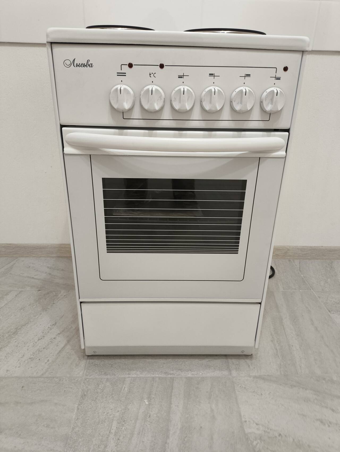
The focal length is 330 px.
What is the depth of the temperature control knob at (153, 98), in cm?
64.7
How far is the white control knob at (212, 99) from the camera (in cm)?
65.0
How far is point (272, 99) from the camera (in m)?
0.643
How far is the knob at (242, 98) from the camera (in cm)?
65.2
